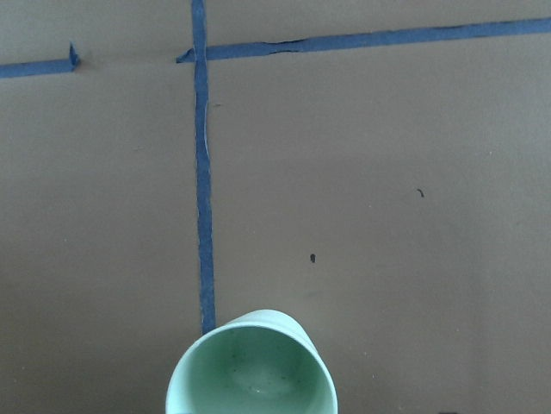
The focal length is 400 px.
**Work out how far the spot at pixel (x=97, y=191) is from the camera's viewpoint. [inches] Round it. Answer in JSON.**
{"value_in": 11}

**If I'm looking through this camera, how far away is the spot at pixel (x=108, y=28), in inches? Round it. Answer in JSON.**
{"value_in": 11}

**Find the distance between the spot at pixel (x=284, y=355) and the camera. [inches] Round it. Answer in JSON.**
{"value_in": 10}

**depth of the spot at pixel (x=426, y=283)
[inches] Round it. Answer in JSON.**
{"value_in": 10}

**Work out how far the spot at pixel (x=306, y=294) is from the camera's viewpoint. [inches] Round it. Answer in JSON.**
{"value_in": 10}

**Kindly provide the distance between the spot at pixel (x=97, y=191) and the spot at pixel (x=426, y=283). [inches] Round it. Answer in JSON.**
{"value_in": 9}

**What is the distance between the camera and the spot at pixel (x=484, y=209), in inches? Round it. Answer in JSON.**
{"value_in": 10}

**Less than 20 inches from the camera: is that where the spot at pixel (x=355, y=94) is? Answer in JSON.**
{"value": true}

